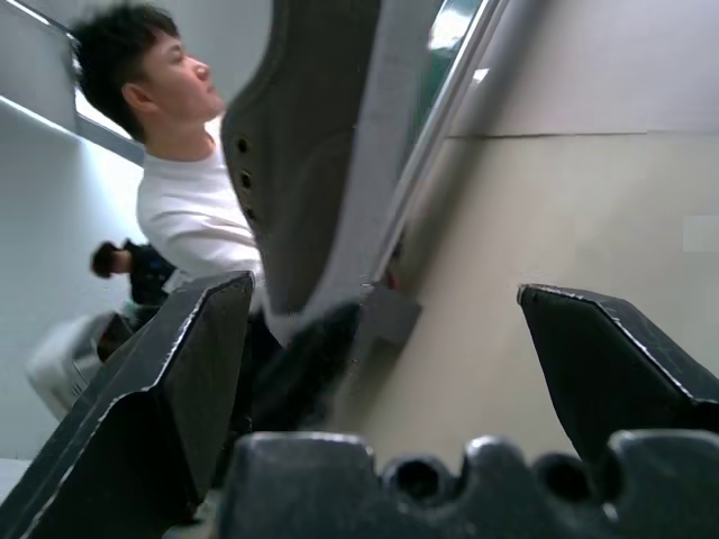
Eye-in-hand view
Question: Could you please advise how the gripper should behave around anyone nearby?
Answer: Move slowly and keep clear.

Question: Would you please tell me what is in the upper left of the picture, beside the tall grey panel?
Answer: It is a person with short dark hair wearing a white top.

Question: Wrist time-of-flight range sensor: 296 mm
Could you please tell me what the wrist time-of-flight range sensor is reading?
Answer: The wrist time-of-flight range sensor is reading 296 mm.

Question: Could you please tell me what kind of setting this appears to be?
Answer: An indoor room with pale surfaces.

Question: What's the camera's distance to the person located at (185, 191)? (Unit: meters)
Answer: Approximately 0.912 m.

